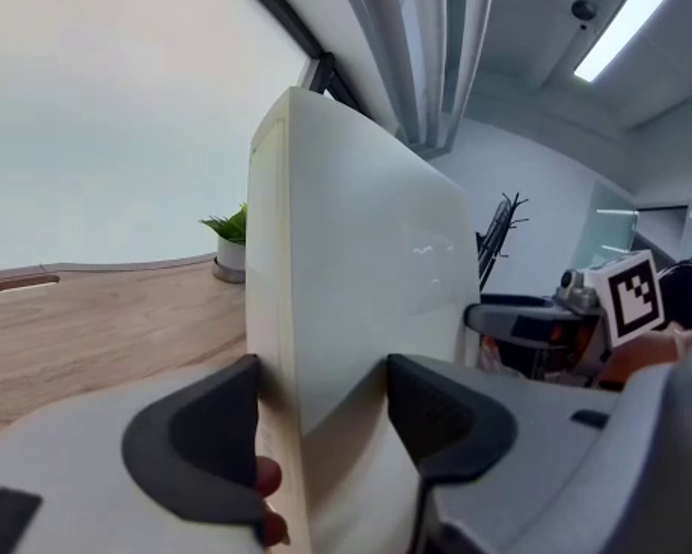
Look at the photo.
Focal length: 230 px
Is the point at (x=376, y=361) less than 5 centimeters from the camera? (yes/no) No.
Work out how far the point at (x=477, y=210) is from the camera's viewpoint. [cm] About 261.3 centimeters.
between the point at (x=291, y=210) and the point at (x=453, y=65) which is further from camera The point at (x=453, y=65).
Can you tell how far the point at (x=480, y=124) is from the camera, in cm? About 237.4 centimeters.
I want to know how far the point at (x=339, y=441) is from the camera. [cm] About 9.3 centimeters.
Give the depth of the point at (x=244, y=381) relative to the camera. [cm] About 7.7 centimeters.
